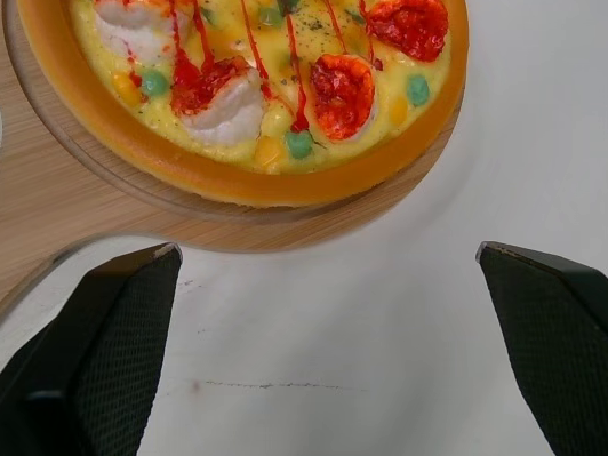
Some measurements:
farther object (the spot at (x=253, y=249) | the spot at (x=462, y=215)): the spot at (x=462, y=215)
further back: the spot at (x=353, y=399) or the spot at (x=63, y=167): the spot at (x=353, y=399)
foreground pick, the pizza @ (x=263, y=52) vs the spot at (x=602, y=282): the spot at (x=602, y=282)
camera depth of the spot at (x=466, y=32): 7 inches
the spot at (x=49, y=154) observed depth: 6 inches
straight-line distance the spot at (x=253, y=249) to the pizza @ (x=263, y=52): 3 inches
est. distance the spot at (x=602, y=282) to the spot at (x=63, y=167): 6 inches
